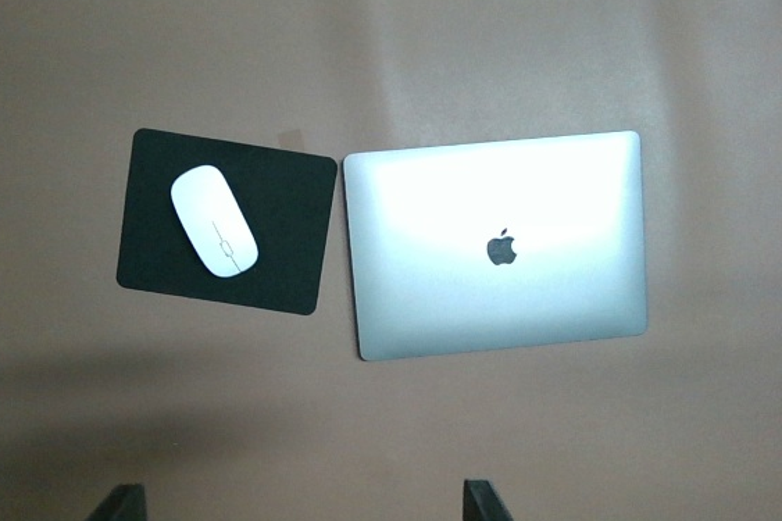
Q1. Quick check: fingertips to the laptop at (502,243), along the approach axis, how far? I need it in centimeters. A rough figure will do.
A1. 39 cm

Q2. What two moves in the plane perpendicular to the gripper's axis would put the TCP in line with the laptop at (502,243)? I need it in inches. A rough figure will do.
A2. right by 7 in / up by 3 in

